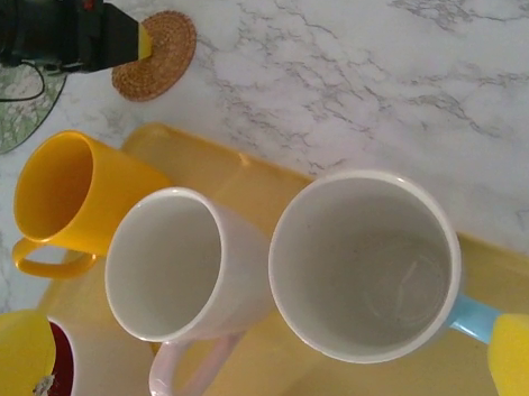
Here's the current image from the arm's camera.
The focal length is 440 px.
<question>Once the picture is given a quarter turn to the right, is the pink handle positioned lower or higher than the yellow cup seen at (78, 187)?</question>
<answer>lower</answer>
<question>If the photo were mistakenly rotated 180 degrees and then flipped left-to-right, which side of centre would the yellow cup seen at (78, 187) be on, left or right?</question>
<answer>left</answer>
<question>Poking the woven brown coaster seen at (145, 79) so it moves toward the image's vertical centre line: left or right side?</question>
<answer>left</answer>
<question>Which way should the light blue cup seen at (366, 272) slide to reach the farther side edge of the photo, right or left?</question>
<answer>left</answer>
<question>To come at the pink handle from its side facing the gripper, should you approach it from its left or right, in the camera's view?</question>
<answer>right</answer>
